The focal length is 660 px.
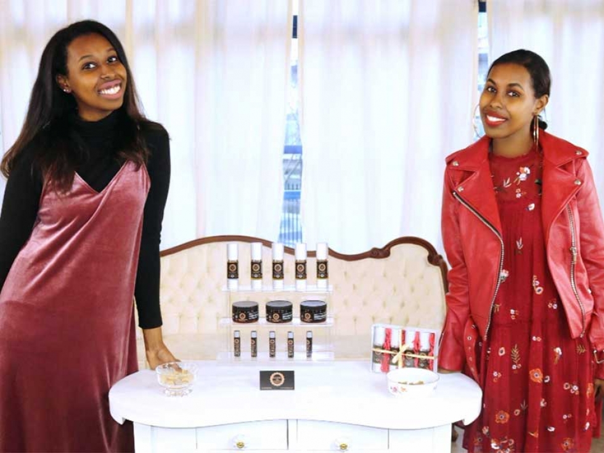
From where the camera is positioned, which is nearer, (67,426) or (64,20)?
(67,426)

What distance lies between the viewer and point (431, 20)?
3941 mm

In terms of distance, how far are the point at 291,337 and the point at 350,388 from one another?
0.32 meters

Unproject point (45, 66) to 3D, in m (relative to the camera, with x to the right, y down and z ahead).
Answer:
(-0.77, -0.48, 1.98)

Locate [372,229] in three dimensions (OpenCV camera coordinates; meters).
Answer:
(0.43, 0.02, 4.05)

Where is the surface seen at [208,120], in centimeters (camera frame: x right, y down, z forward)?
(-57, -65, 403)

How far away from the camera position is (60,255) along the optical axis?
75.6 inches

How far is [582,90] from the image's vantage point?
395 centimetres

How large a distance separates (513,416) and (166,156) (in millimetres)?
1408

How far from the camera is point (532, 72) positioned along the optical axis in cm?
212

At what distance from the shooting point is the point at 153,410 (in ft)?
6.34

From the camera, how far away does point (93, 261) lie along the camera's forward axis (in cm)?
192

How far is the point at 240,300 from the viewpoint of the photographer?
2.59 metres

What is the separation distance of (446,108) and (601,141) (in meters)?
0.96

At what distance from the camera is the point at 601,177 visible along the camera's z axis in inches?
156

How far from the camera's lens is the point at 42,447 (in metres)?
1.98

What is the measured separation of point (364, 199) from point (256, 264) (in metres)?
1.80

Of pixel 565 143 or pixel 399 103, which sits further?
pixel 399 103

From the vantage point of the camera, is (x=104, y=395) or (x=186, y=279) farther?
(x=186, y=279)

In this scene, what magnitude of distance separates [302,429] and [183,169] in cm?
249

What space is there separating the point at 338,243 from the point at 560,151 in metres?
2.09
